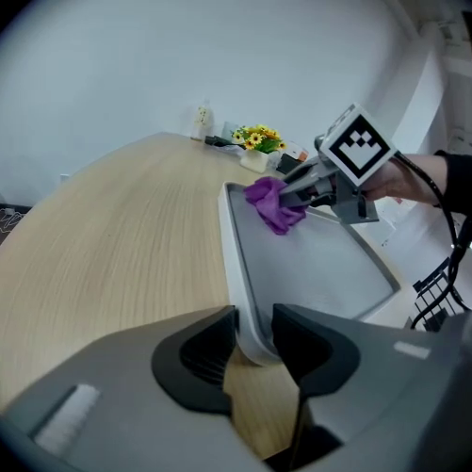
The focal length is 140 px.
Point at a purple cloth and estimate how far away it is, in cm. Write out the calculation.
Location: (264, 193)
Edge pixels: (257, 181), (293, 224)
Apparent size = √((293 − 257)² + (224 − 181)²) = 56 px
Physical size ≈ 9.4 cm
Depth = focal length × physical size ÷ apparent size = 140 × 9.4 ÷ 56 = 23.5 cm
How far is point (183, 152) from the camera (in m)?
0.390
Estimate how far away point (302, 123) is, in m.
0.701
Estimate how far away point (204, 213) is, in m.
0.201
